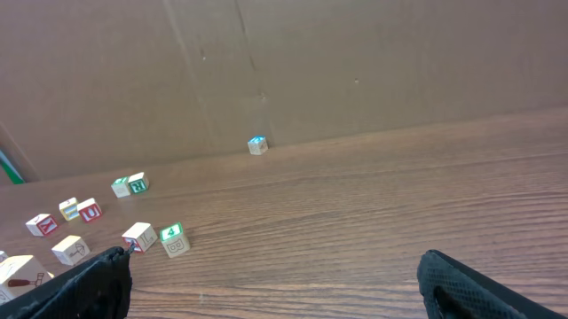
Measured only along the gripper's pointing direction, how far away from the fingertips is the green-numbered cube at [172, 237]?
about 23.1 cm
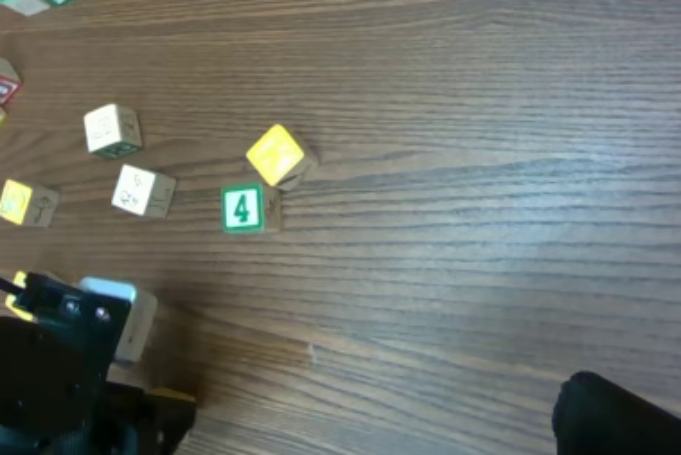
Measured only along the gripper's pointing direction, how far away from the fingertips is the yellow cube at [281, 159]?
about 27.1 cm
